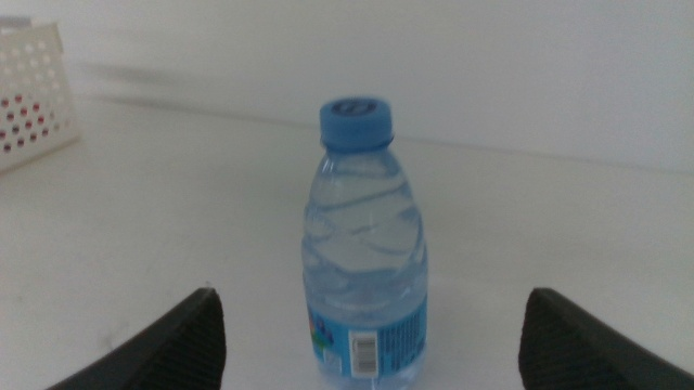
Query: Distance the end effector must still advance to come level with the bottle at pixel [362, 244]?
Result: 4 inches.
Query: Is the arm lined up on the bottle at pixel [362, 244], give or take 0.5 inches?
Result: No.
